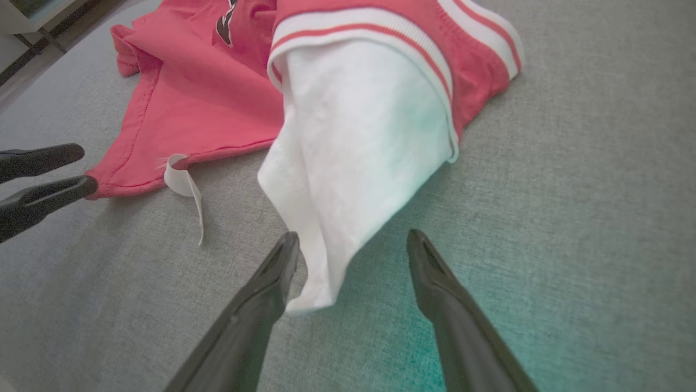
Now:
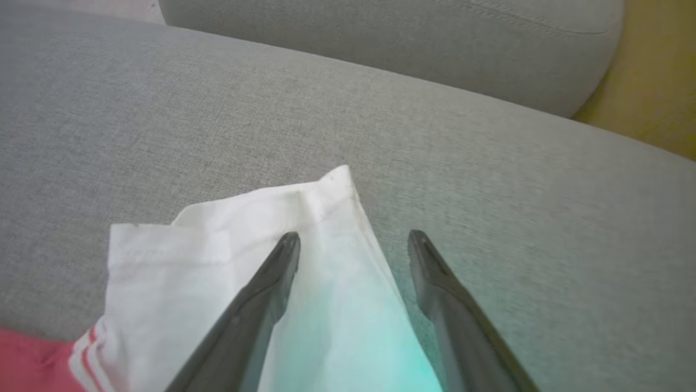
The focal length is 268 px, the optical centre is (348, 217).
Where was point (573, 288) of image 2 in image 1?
out of view
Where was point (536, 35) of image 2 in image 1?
out of view
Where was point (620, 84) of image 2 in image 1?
out of view
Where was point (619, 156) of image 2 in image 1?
out of view
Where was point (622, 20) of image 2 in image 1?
out of view
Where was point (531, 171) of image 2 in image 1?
out of view
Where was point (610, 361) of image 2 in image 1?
out of view
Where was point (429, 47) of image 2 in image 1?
out of view
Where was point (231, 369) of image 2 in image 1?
on the gripper
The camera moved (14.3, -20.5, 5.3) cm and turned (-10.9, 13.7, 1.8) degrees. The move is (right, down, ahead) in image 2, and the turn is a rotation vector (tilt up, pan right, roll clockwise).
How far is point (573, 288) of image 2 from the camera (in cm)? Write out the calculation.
Same point in image 1: out of view, so can't triangulate
Depth ≈ 12.6 cm
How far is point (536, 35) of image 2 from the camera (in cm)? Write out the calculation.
Same point in image 1: out of view, so can't triangulate
Depth ≈ 26.0 cm
